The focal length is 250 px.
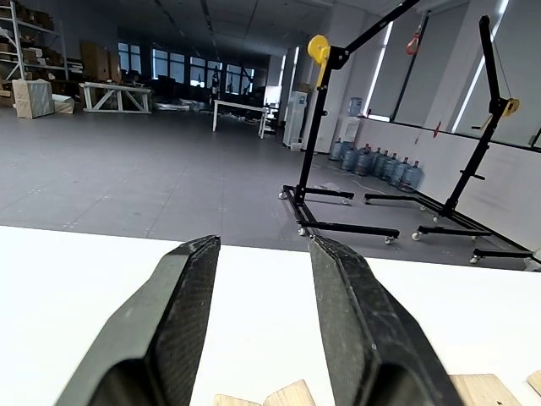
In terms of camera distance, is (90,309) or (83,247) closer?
(90,309)

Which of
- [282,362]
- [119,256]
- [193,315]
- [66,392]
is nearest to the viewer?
[66,392]

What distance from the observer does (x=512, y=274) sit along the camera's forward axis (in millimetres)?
486

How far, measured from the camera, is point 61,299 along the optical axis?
275 mm

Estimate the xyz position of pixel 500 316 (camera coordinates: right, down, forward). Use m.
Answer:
(0.330, 0.136, 0.366)

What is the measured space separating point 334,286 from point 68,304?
313 mm

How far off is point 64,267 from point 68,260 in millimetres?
14

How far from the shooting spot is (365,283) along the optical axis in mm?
65

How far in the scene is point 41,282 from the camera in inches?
11.44

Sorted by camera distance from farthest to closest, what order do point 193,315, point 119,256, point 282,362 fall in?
point 119,256 → point 282,362 → point 193,315

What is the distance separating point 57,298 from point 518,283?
27.50 inches

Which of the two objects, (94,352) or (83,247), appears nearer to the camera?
(94,352)

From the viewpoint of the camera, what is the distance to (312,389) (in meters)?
0.231

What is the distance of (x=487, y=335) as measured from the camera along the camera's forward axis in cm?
32.7

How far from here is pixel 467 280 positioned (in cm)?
44.1

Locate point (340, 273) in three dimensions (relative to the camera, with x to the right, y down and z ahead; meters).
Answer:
(0.019, 0.014, 0.069)

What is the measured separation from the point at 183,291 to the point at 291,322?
0.837ft

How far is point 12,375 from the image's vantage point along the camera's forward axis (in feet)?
0.656

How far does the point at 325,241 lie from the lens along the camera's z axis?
3.49 inches

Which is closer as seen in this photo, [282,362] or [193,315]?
[193,315]

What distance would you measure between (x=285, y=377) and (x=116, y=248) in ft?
0.943

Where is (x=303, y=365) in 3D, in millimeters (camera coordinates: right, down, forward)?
(33, 140, 251)
